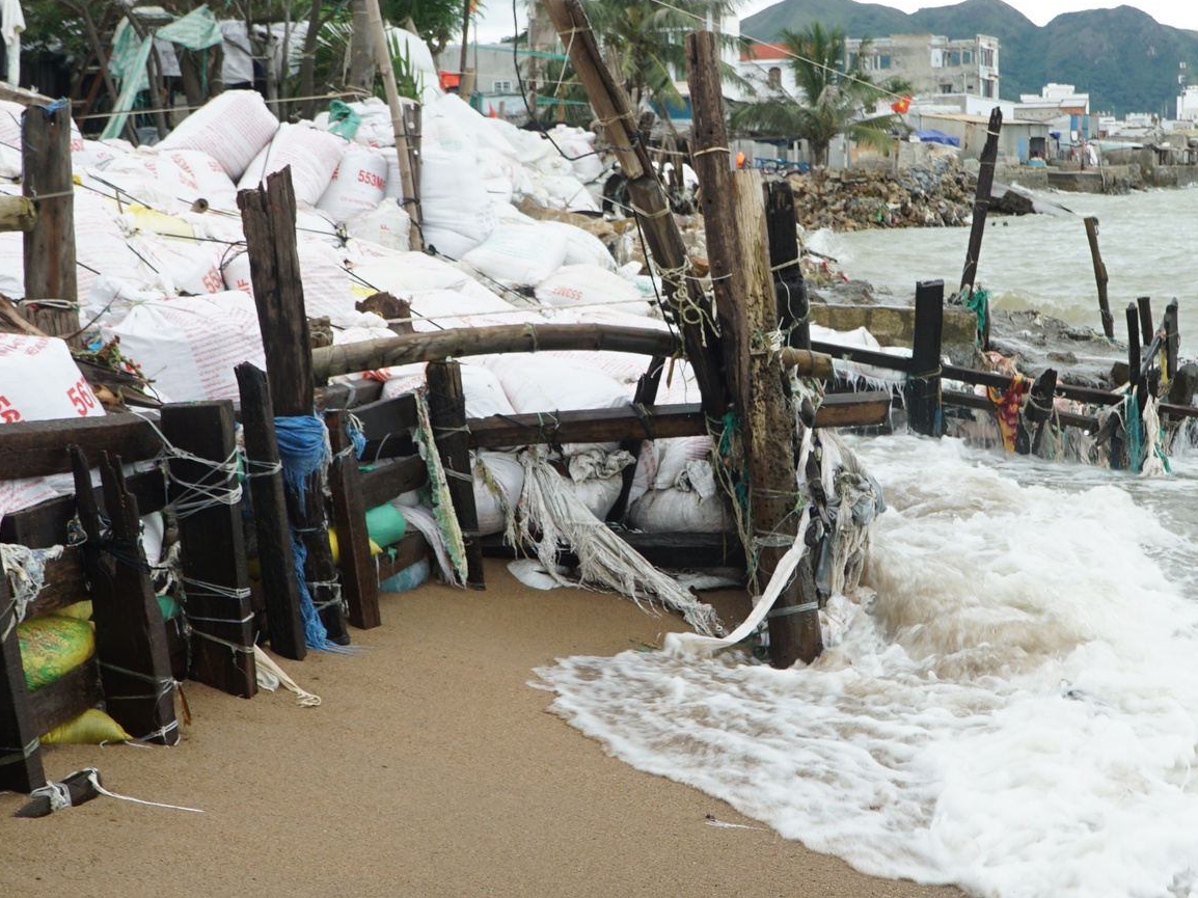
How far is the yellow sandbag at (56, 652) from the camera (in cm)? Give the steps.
Edge pixels: (21, 657), (94, 632)
Real size ≈ 21.6 cm
Size in pixels = √((94 - 21)² + (657 - 632)²) = 77 px
Focal length ≈ 1610 px
Depth = focal length · real size / size in pixels = 1610 · 21.6 / 77 = 451.6 cm
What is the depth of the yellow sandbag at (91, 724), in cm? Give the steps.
Edge pixels: (40, 739), (126, 731)
Real size ≈ 24.4 cm
Size in pixels = √((126 - 40)² + (739 - 731)²) = 86 px
Depth = focal length · real size / size in pixels = 1610 · 24.4 / 86 = 456.8 cm
